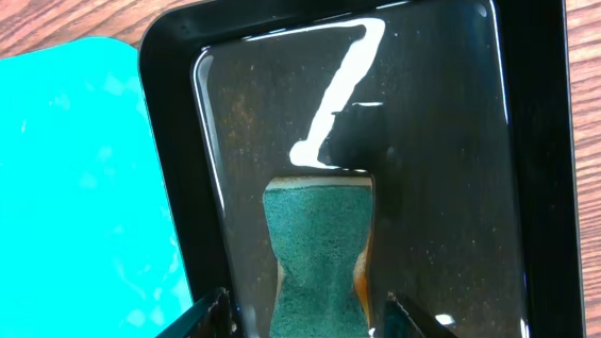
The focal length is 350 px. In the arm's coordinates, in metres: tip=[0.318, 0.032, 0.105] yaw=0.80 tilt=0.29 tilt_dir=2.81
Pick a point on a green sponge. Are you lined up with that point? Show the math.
Green sponge: pixel (319, 252)
Where the gripper would land: (326, 222)
Gap right in the picture ≈ -0.003 m
Gap up in the picture ≈ -0.017 m
Picture right, in the arm's axes = (cos(yaw), sin(yaw)) = (cos(0.80), sin(0.80)) = (0.697, 0.717)
Picture up, in the arm's axes = (-sin(yaw), cos(yaw)) = (-0.717, 0.697)
Move = gap right × picture right + gap up × picture up = -0.003 × (0.697, 0.717) + (-0.017) × (-0.717, 0.697) = (0.010, -0.014) m
New position = tip + move = (0.318, 0.032) + (0.010, -0.014) = (0.328, 0.018) m
Distance to move = √(0.010² + (-0.014)²) = 0.017 m
Lined up (within 0.02 m)? 0.017 < 0.02, so yes
